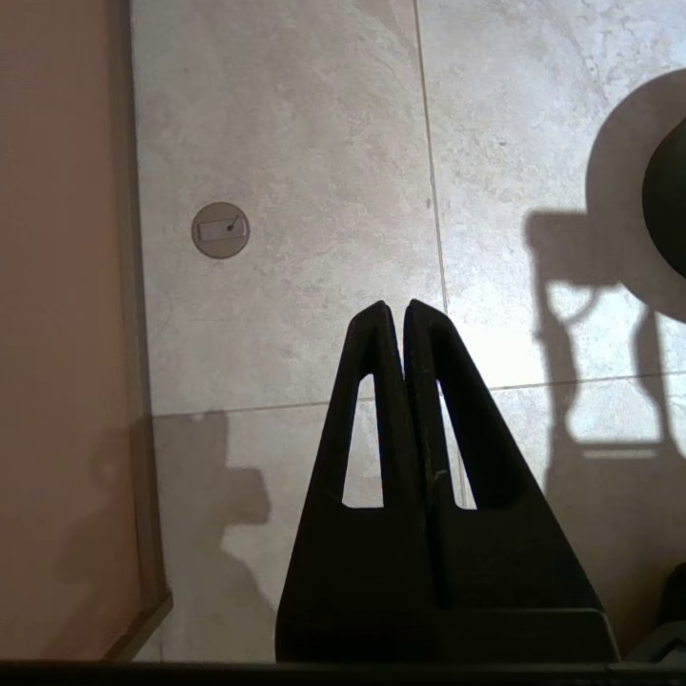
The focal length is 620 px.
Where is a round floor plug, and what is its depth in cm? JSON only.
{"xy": [220, 231], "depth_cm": 64.2}
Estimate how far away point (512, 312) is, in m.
0.641
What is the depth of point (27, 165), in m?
0.423
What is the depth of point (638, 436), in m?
0.629
